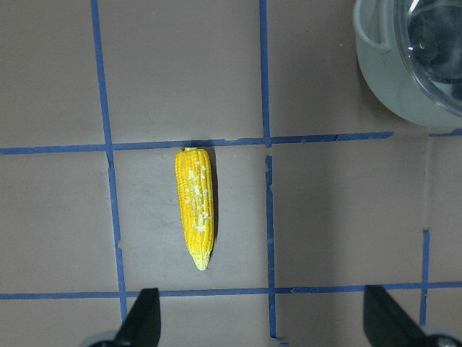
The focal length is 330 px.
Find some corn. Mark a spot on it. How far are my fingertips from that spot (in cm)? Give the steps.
Where the fingertips would meet: at (258, 295), depth: about 16.0 cm
Corn: at (193, 173), depth: about 45.6 cm
Forward = object depth - fingertip depth = 45.6 - 16.0 = 29.6 cm
Right of the fingertips: about -6.7 cm
Down from the fingertips: about -6.0 cm
Total distance = sqrt(forward^2 + right^2 + down^2) = sqrt(29.6^2 + (-6.7)^2 + (-6.0)^2) = 30.9 cm
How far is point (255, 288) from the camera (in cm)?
52.9
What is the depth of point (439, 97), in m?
0.36
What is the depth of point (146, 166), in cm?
50.4
